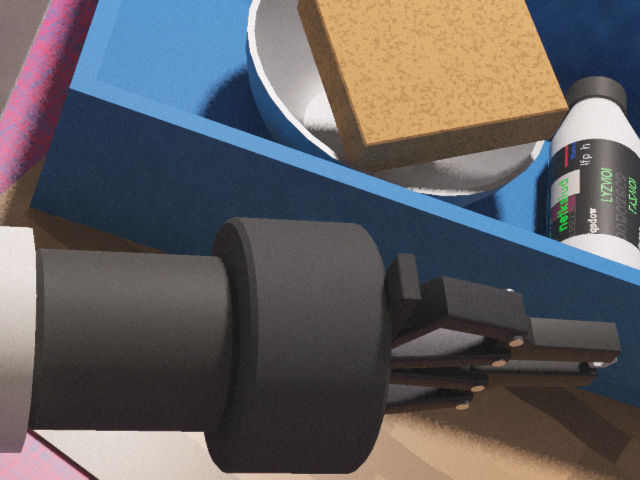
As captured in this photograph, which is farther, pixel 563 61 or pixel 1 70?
pixel 563 61

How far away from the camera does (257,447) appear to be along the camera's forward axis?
0.44 metres

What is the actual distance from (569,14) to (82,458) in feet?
1.14

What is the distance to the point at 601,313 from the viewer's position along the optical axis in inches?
24.03

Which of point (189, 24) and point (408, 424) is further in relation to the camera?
point (189, 24)

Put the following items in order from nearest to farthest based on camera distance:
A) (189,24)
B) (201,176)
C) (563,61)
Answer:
(201,176)
(189,24)
(563,61)

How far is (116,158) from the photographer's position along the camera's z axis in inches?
22.65

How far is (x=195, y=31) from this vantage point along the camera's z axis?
69.4 cm

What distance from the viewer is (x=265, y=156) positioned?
564 millimetres

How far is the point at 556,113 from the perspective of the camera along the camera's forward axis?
61.5 cm

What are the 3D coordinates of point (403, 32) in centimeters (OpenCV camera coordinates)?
(3.5, -8.7, 61.7)

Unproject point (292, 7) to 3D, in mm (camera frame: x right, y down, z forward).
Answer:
(-13, -107, 681)

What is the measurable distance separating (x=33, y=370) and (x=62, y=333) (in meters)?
0.01

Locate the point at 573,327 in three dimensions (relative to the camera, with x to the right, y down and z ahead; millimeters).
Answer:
(83, 29, 486)

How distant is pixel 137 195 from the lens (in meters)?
0.59

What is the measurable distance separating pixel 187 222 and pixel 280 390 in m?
0.18

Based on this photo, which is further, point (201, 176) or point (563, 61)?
point (563, 61)

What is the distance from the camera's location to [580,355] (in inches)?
19.15

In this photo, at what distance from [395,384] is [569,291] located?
12.5 cm

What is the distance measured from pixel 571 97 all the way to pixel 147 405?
35.5cm

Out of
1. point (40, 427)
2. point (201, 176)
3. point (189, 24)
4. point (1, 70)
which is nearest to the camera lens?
point (1, 70)

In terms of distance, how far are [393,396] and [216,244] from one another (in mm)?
82

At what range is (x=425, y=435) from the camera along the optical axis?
607mm
